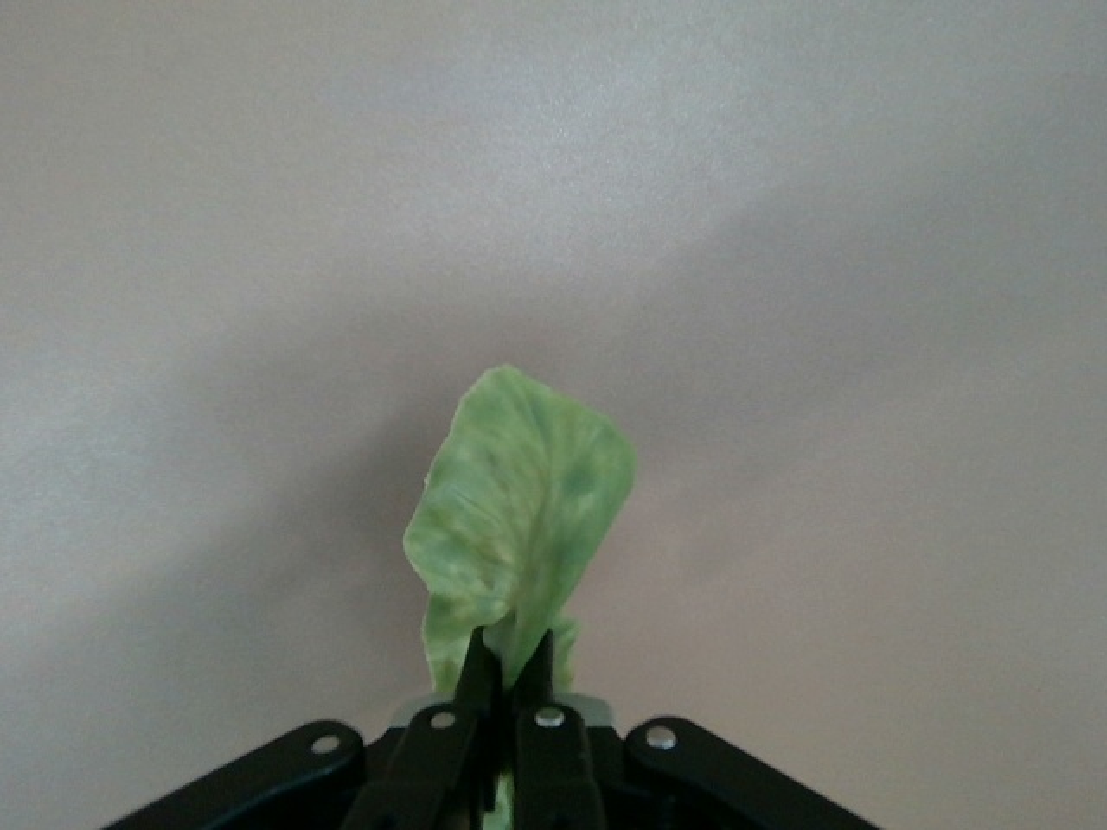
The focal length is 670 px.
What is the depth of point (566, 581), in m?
0.158
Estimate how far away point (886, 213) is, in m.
0.246
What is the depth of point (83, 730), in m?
0.271
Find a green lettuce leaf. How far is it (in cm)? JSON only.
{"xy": [531, 471], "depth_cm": 15.2}
